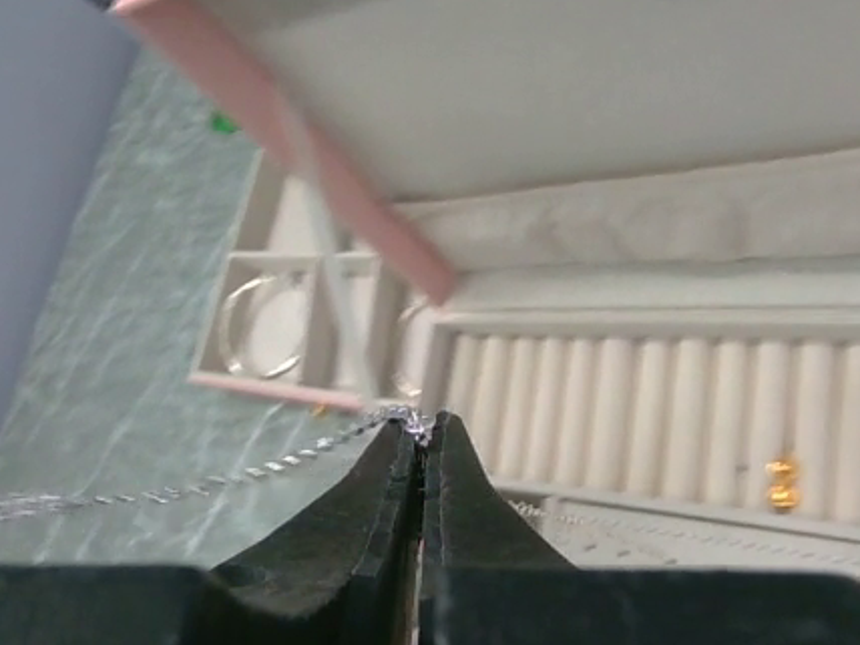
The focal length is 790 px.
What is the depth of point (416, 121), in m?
0.251
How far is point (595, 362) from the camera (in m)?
0.301
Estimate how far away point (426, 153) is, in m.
0.265
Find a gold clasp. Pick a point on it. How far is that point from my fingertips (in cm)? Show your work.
Where the fingertips would meet: pixel (424, 433), depth ≈ 14.9 cm
Gold clasp: pixel (784, 491), depth ≈ 24.5 cm
Forward = object depth - fingertip depth = 24.5 - 14.9 = 9.6 cm
Right of the fingertips ≈ 10.9 cm
Down from the fingertips ≈ 3.0 cm
Straight-line distance = √(forward² + right² + down²) = √(9.6² + 10.9² + 3.0²) = 14.8 cm
